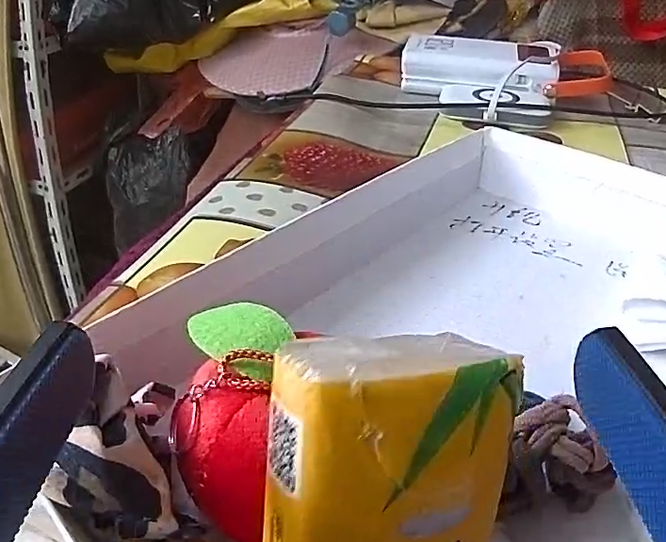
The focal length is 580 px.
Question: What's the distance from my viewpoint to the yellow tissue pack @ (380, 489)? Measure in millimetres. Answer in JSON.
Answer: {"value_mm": 101}

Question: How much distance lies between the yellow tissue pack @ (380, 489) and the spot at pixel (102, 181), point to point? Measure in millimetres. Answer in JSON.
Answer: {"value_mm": 1021}

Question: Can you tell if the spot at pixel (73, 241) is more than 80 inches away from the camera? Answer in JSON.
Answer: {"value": false}

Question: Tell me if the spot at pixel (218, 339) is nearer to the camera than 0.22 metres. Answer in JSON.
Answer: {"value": true}

